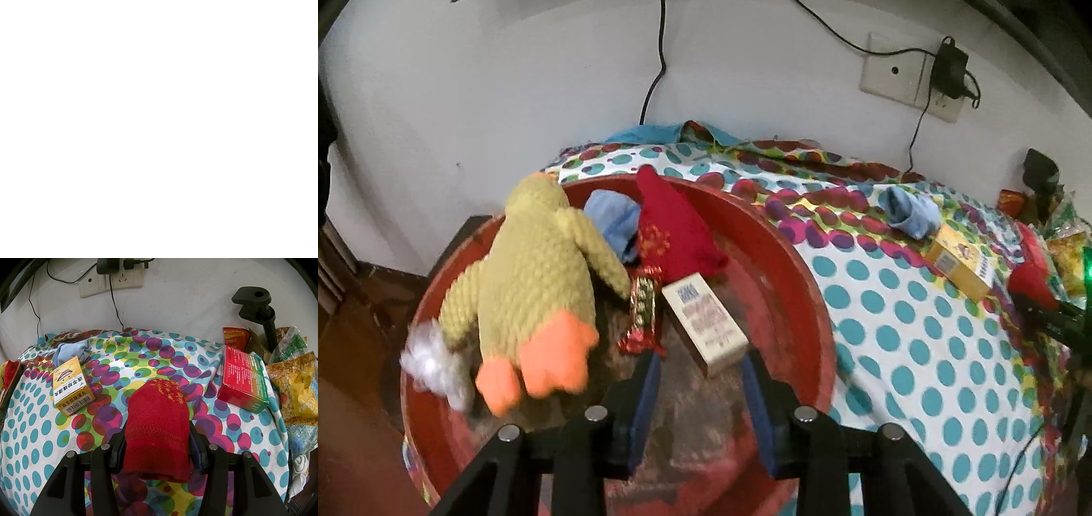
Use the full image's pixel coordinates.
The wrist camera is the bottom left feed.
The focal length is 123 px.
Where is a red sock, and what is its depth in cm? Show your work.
Location: (159, 417)
Endpoints: (125, 427), (189, 431)
Apparent size = √((189 - 125)² + (431 - 427)²) = 64 px
Physical size ≈ 4.9 cm
Distance from the camera = focal length · physical size / apparent size = 123 · 4.9 / 64 = 9.4 cm
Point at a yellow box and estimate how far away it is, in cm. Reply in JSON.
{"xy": [72, 390], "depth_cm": 11.7}
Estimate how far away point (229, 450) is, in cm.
10.5
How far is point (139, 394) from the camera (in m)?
0.106
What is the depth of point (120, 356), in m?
0.204
